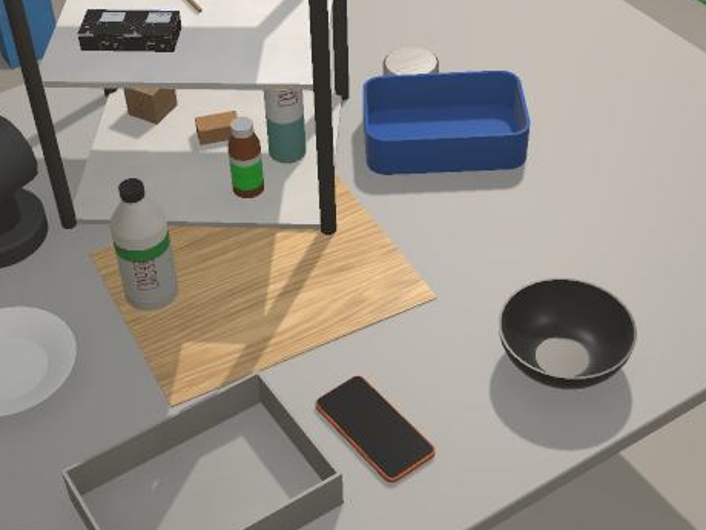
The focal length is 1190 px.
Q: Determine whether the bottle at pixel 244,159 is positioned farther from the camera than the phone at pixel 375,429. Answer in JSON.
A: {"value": true}
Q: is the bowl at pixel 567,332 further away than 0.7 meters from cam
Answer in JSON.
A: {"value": true}
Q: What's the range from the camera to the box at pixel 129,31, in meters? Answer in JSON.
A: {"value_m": 1.47}
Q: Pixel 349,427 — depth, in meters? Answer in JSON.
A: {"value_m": 1.36}
